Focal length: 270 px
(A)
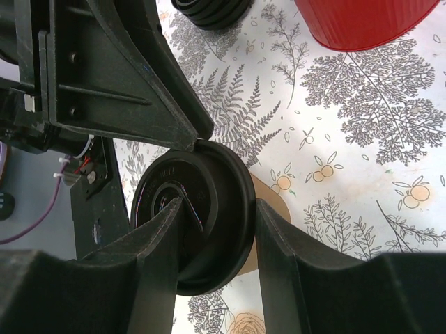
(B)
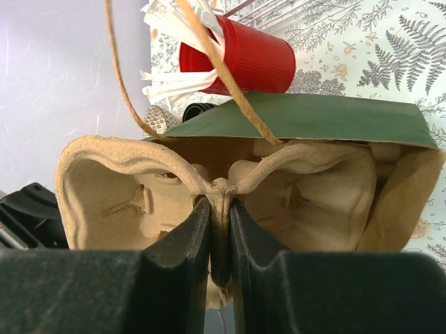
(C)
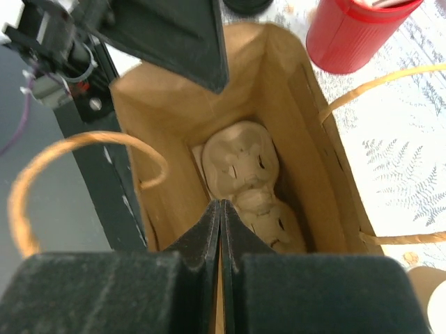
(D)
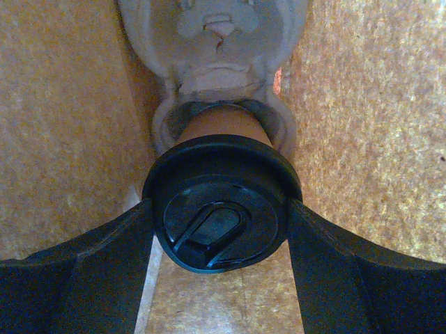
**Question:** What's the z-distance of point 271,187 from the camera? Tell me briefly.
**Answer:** The scene depth at point 271,187 is 13.4 centimeters.

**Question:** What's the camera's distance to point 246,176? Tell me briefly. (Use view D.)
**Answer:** The distance between the lens and point 246,176 is 13.0 centimeters.

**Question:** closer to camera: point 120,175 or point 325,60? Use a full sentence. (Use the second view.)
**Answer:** Looking at point 120,175 and point 325,60, what sits nearer the lens is point 120,175.

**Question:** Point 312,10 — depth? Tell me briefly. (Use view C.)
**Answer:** From the lens, point 312,10 is about 43.7 centimeters away.

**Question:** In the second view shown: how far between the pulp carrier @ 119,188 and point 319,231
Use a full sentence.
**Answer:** Going straight from the pulp carrier @ 119,188 to point 319,231 covers 13.8 centimeters.

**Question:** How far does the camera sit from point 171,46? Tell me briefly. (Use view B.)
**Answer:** Point 171,46 has a depth from the camera of 69.9 centimeters.

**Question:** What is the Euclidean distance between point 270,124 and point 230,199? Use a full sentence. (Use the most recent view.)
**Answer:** The real-world distance between point 270,124 and point 230,199 is approximately 10.8 centimeters.

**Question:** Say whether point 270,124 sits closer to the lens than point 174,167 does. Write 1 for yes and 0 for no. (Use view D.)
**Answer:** 0

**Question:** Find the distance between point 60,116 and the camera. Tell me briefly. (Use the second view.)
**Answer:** The camera sees point 60,116 at a depth of 67.7 centimeters.

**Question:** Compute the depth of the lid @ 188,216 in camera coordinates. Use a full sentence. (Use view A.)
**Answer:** Along the camera's viewing axis, the lid @ 188,216 is 11.5 centimeters out.

